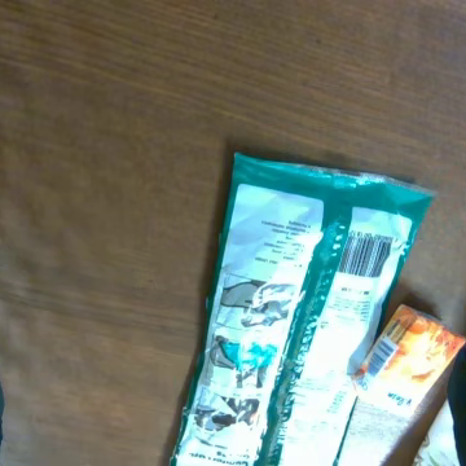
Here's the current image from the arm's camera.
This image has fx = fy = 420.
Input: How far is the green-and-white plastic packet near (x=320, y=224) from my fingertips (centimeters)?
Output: The gap is 20.2 cm.
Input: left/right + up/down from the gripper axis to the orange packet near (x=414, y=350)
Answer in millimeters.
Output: To line the gripper up with the orange packet near (x=414, y=350) in its own frame, it should move 140 mm to the right and 131 mm down.
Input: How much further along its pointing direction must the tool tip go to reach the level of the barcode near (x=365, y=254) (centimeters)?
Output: Around 18.4 cm forward.
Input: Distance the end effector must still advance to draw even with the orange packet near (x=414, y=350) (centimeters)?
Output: Roughly 16.0 cm ahead of the tips.
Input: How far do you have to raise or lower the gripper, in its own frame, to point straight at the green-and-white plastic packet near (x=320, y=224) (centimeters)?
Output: The gripper's vertical error to the green-and-white plastic packet near (x=320, y=224), expressed in its own frame, is 4.5 cm down.
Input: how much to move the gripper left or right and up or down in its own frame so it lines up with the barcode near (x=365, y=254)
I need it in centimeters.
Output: Aligning the claw with the barcode near (x=365, y=254) in the gripper's own frame takes 10.3 cm to the right and 6.7 cm down.
